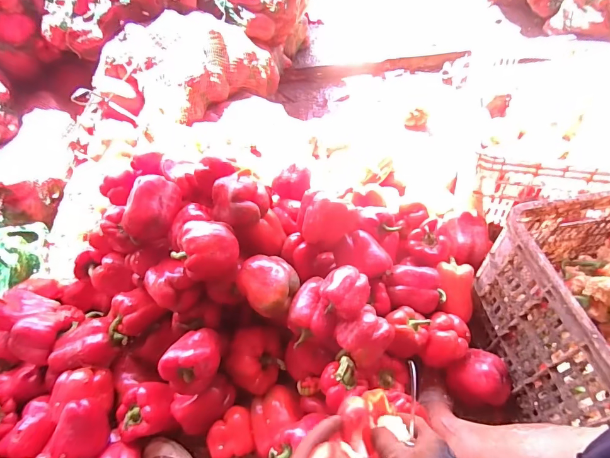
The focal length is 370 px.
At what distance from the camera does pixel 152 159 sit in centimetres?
78.9

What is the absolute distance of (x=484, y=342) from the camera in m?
0.697

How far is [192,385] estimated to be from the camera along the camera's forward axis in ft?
2.070

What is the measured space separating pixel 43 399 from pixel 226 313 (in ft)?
1.218

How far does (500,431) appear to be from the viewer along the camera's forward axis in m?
0.490

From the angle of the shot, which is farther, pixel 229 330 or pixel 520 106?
pixel 520 106

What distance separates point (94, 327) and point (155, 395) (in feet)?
0.593

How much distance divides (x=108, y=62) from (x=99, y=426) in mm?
857

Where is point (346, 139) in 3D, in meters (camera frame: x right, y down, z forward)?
(0.141, -0.298, 1.224)

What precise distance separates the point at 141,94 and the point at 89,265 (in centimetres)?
45.9

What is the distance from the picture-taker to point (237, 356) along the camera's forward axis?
695 millimetres

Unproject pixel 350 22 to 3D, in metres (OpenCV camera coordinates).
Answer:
(0.256, -1.146, 2.031)

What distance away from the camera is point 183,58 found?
38.70 inches

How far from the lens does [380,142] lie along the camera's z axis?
121.4cm

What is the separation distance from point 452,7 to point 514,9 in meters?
0.348

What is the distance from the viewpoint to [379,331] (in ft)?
1.914

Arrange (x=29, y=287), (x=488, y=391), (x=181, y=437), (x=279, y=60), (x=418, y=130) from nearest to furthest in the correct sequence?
1. (x=488, y=391)
2. (x=181, y=437)
3. (x=29, y=287)
4. (x=418, y=130)
5. (x=279, y=60)

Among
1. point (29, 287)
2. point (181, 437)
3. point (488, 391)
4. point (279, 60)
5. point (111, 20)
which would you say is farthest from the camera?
point (279, 60)

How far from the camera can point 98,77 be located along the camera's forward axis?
99.2 cm

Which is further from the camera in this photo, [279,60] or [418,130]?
[279,60]

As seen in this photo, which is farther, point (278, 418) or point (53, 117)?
point (53, 117)

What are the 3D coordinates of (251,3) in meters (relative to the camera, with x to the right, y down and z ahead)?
(-0.165, -0.716, 1.183)

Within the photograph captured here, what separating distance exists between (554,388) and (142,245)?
28.86 inches
